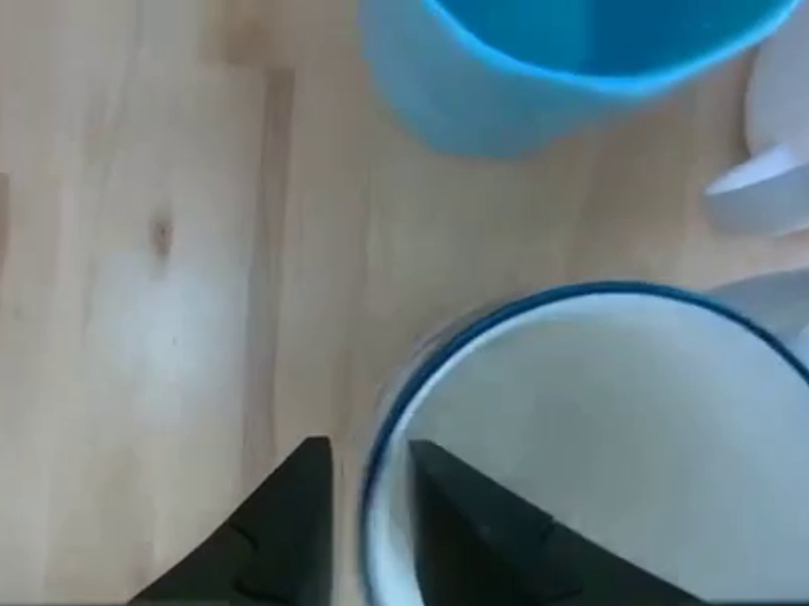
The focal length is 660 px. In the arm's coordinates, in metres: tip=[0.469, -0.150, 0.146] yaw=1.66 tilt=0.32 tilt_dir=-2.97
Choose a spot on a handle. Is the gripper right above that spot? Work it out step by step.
Handle: at (781, 195)
Where the gripper would land: (364, 400)
Gap right in the picture ≈ 0.090 m
Gap up in the picture ≈ 0.053 m
Picture right, in the arm's axes = (cos(yaw), sin(yaw)) = (cos(1.66), sin(1.66)) = (-0.089, 0.996)
Picture up, in the arm's axes = (-sin(yaw), cos(yaw)) = (-0.996, -0.089)
Move = gap right × picture right + gap up × picture up = 0.090 × (-0.089, 0.996) + 0.053 × (-0.996, -0.089) = (-0.061, 0.085) m
Target = tip + move = (0.469, -0.150) + (-0.061, 0.085) = (0.408, -0.065) m
Length of the move = √((-0.061)² + 0.085²) = 0.105 m
Lined up (within 0.02 m)? 0.105 ≥ 0.02, so no
